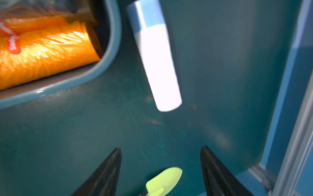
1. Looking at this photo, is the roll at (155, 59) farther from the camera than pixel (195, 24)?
no
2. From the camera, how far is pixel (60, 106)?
0.170 meters
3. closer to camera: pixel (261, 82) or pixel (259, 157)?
pixel (261, 82)
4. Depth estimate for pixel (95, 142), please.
0.205 meters
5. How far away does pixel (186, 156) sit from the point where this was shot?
0.288 meters
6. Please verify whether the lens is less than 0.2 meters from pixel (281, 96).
no
